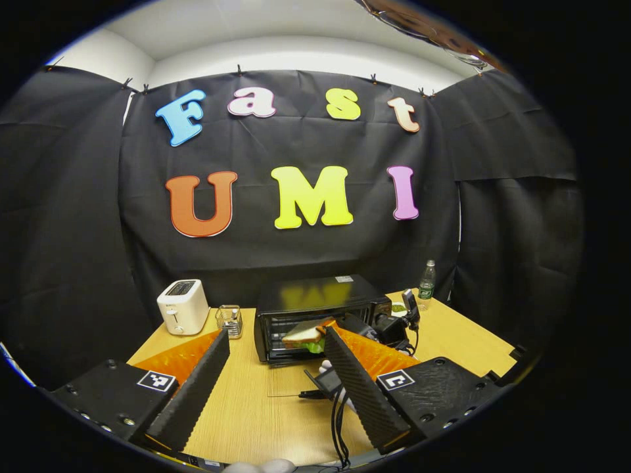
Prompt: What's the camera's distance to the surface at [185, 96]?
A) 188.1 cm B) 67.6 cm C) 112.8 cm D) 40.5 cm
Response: B

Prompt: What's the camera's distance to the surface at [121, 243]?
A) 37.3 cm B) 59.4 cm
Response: B

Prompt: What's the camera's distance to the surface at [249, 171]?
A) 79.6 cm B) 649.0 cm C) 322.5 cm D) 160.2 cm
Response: A

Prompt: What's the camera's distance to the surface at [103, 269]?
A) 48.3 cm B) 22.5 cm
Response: A

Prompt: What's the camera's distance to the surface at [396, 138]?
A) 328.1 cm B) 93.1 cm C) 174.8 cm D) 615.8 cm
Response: B

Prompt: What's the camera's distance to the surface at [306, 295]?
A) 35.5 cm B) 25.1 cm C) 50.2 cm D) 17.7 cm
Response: C

